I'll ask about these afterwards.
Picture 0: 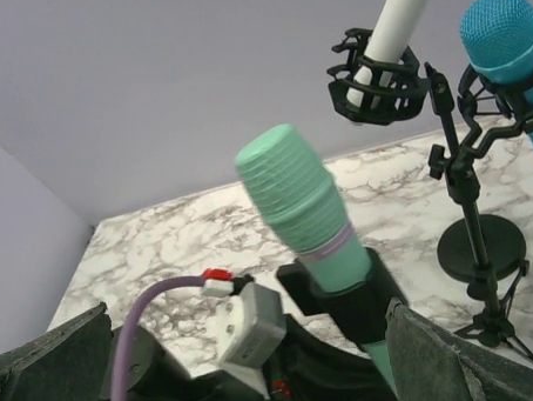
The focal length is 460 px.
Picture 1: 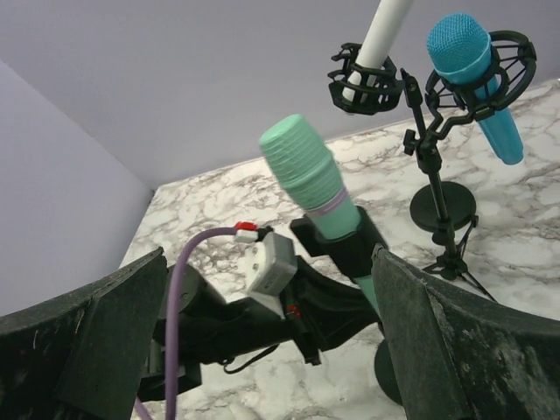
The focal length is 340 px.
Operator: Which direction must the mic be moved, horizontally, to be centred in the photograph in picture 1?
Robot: Left
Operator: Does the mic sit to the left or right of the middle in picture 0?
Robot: Right
